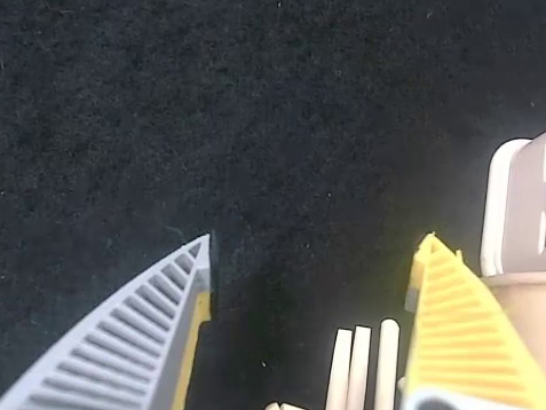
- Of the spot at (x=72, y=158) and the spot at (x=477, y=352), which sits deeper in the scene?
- the spot at (x=72, y=158)
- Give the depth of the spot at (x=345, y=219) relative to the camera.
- 0.184 m
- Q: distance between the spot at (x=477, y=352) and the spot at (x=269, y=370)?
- 0.084 m
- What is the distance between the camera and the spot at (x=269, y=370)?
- 0.164 m
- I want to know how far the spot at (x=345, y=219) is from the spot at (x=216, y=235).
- 0.046 m
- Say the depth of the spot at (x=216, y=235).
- 0.171 m
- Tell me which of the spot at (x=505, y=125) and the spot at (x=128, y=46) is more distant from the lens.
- the spot at (x=505, y=125)
